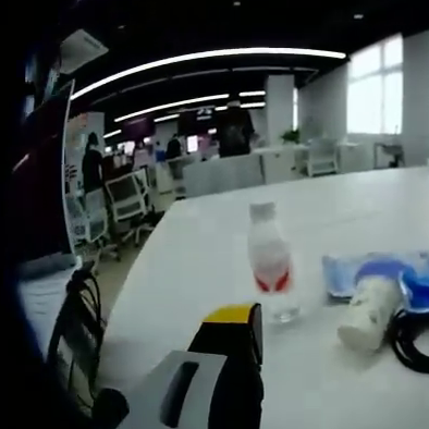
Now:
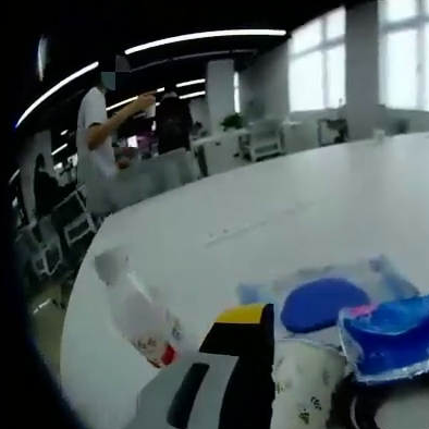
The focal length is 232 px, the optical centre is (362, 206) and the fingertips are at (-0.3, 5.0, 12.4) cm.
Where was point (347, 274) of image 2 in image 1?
[403, 258]
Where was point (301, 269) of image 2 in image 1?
[370, 252]
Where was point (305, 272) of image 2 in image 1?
[373, 254]
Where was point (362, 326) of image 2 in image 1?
[414, 278]
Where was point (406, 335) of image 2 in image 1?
out of view
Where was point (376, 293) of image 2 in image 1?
[421, 269]
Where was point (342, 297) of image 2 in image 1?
[398, 270]
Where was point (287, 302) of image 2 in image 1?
[361, 268]
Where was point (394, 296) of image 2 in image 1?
out of view
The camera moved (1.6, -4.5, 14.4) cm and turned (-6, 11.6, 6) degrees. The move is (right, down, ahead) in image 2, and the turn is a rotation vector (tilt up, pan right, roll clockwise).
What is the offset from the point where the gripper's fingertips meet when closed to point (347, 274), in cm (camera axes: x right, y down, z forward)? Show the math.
In image 1: (403, 258)
Lens distortion: small
Without the rotation = (403, 258) rotated by (6, -11.6, -6) degrees = (359, 230)
Parallax in y = 230 − 274 = -44 px
Pixels from centre = 230 − 206 = 24 px
Depth = (focal length × move down − pixels from centre × move ahead) / parallax = (232 × (-4.5) − 24 × 14.4) / (-44) = (-1044 − 345.6) / (-44) = -1389.6 / (-44) = 31.6 cm
Right of the camera ≈ -2.1 cm
Down from the camera ≈ 9.6 cm
From the fingertips = (right, down, depth) − fingertips = (-2.1, 9.6, 31.6) − (-0.3, 5.0, 12.4) = (-1.8, 4.6, 19.2) cm
If I closed now, would that point be between the fingertips? no
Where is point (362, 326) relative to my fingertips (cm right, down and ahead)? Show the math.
In image 1: (414, 278)
Lens distortion: too large to triangulate
Depth by eye ≈ 19.4 cm
Right of the camera ≈ 0.0 cm
Down from the camera ≈ 11.0 cm
From the fingertips = (right, down, depth) − fingertips = (0.0, 11.0, 19.4) − (-0.3, 5.0, 12.4) = (0.3, 6.0, 7.0) cm
If I closed now, would that point be between the fingertips? no
